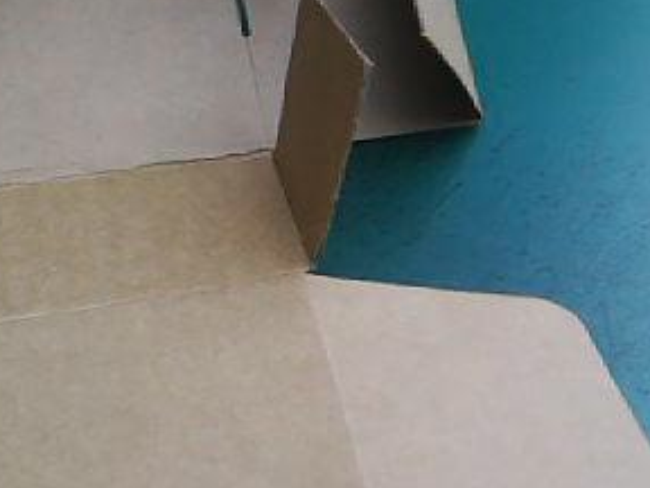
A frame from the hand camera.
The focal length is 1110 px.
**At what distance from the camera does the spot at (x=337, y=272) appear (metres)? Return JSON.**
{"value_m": 0.447}

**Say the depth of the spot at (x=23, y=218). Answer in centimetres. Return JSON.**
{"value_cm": 45.7}

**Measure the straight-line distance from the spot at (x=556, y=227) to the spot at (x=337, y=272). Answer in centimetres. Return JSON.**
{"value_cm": 9.7}

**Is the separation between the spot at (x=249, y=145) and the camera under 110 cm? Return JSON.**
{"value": true}

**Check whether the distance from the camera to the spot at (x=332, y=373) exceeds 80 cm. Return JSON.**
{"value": false}

